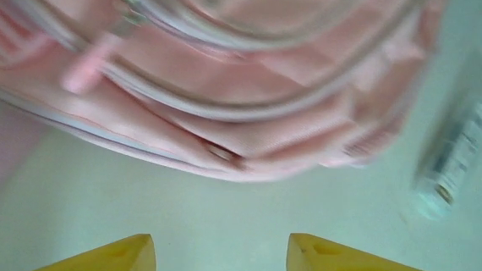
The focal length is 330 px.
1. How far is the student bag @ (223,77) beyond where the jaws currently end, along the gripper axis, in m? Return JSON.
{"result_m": 0.079}
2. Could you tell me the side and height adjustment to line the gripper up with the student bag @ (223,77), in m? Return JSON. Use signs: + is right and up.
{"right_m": 0.002, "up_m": 0.026}
